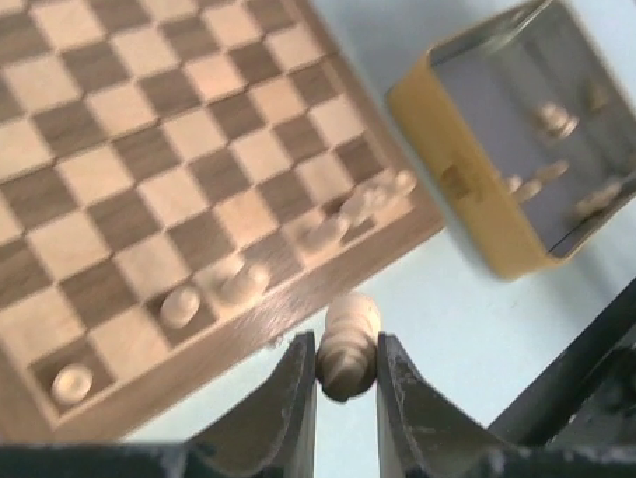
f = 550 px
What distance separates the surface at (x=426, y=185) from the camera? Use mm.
419 mm

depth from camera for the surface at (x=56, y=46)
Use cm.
32.1 cm

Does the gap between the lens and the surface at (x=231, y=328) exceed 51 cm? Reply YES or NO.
NO

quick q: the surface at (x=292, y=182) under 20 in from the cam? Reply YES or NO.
YES

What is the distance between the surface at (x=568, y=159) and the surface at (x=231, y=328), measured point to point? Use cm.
34.4 cm

